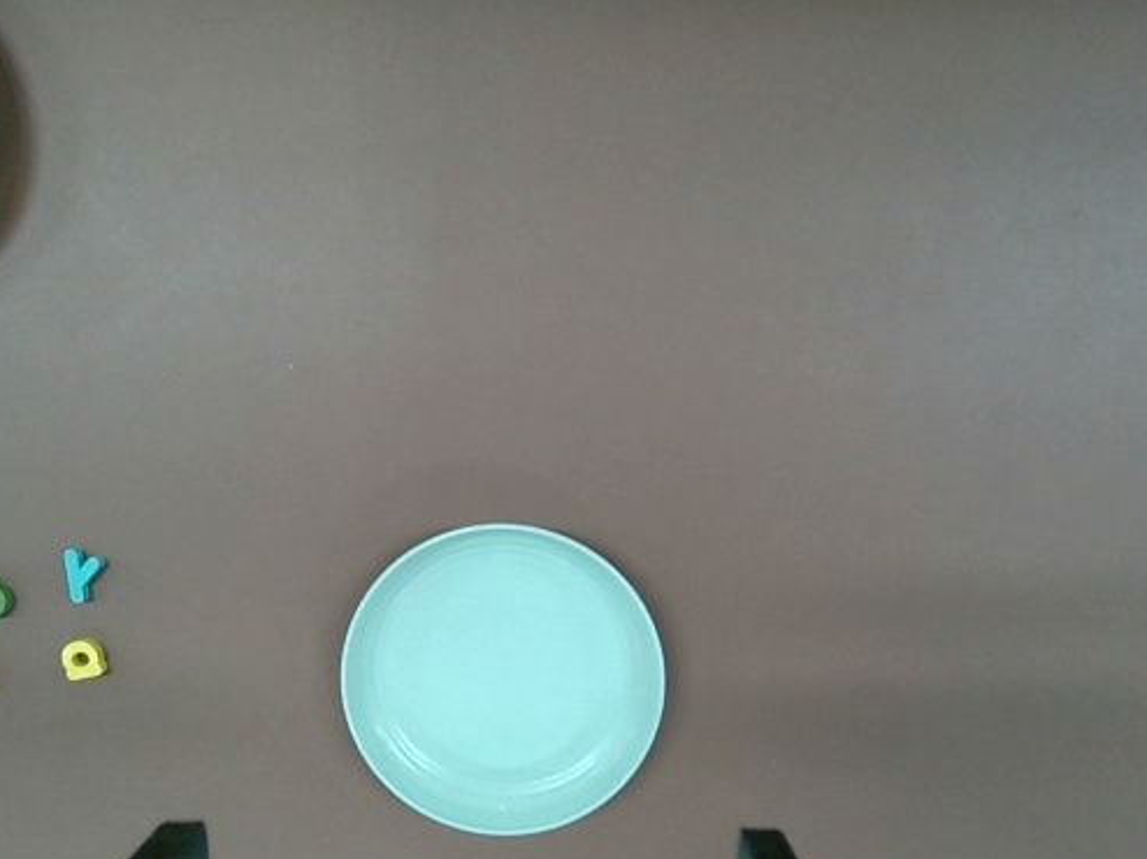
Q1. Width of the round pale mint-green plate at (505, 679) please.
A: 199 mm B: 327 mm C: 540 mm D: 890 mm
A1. A

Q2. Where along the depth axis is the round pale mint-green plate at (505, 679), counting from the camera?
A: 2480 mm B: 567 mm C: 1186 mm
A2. B

